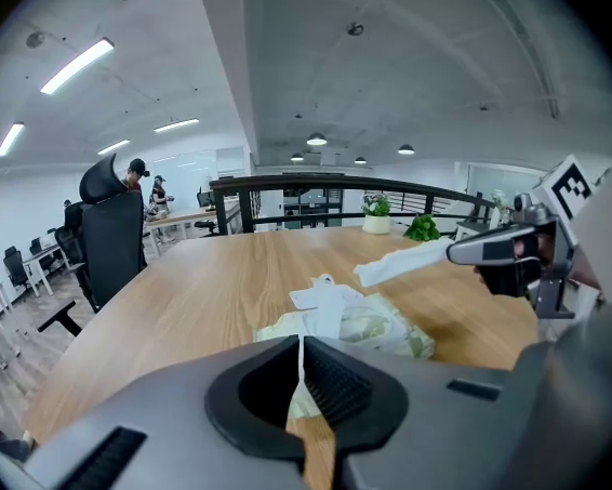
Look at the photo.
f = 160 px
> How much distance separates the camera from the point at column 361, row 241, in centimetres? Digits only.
60.2
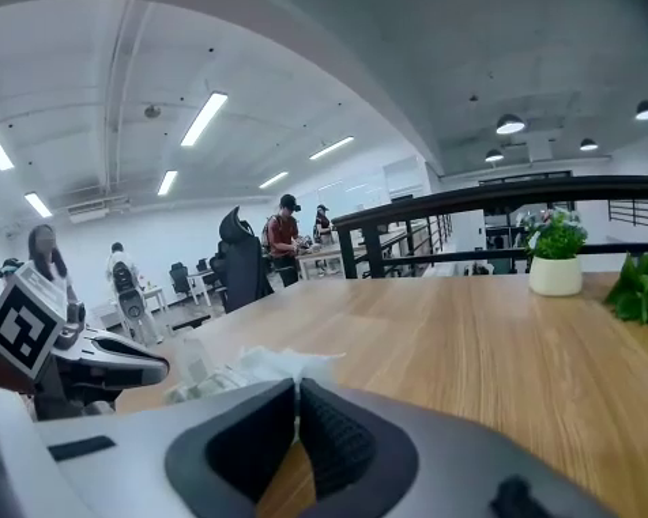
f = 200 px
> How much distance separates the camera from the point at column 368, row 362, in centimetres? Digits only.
29.0
